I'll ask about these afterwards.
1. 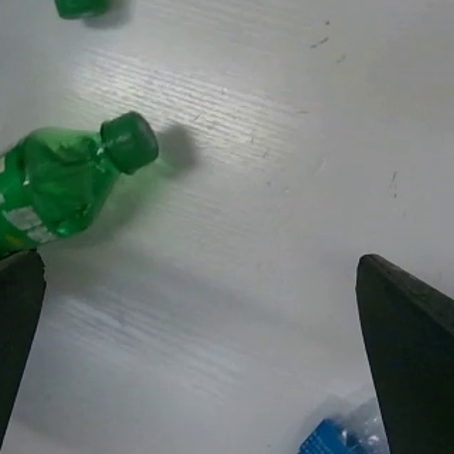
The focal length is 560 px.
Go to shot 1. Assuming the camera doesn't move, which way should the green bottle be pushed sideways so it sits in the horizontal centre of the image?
right
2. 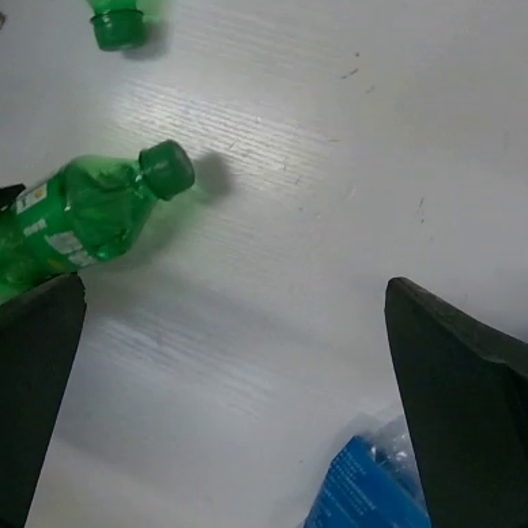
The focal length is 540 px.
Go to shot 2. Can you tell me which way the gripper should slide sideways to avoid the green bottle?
right
